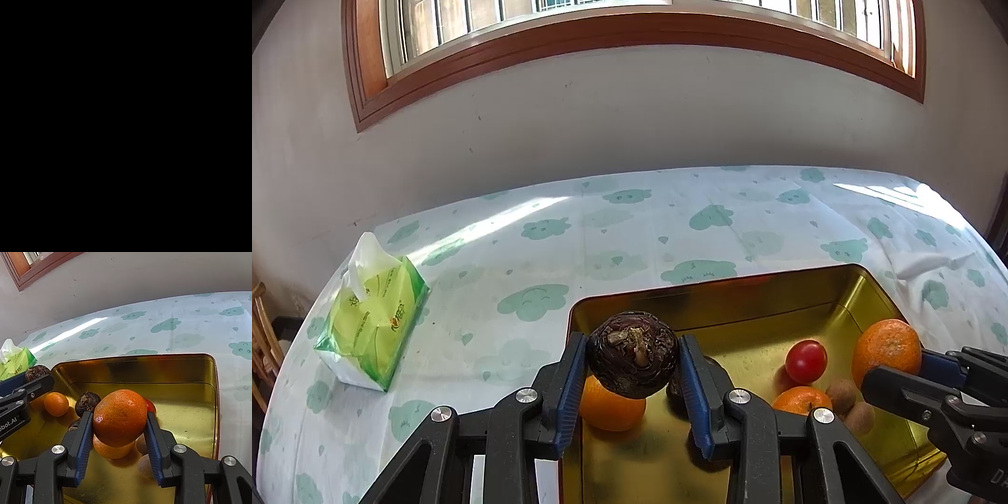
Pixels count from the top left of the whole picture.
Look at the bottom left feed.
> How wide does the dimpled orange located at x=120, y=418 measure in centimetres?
3.5cm
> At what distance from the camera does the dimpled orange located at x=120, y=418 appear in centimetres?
10.2cm
